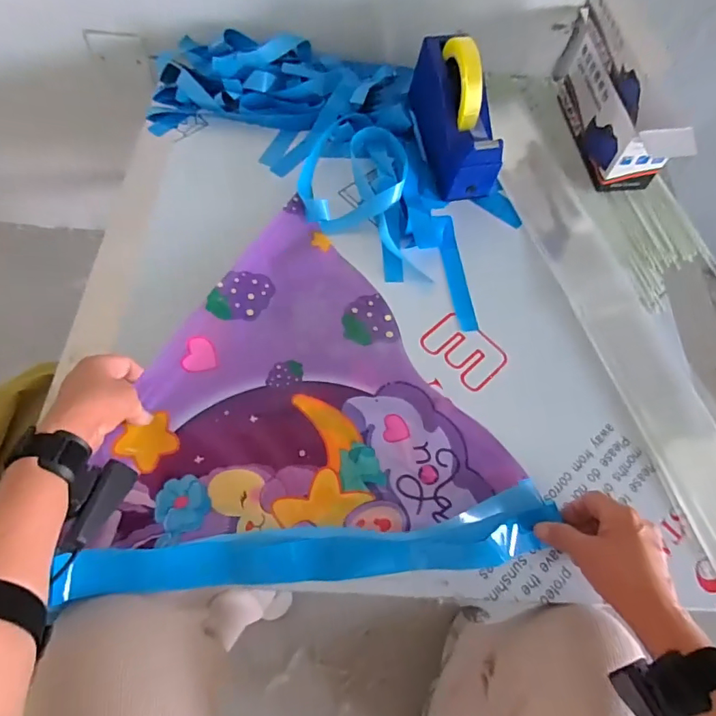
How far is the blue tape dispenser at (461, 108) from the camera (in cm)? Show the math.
Edges: (432, 36), (474, 200)
Physical size ≈ 22.8 cm
Size in pixels = sqrt((474 - 432)^2 + (200 - 36)^2) = 169 px
Focal length ≈ 490 px
Distance from the camera = focal length * physical size / size in pixels = 490 * 22.8 / 169 = 66.1 cm
